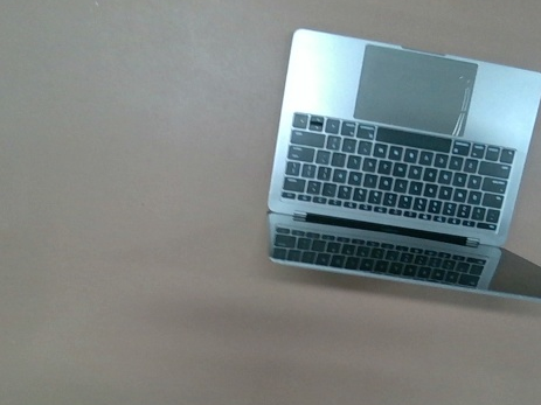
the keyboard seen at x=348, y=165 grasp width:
0.099 m
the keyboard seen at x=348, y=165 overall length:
0.271 m
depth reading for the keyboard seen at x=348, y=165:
0.540 m
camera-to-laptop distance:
0.538 m
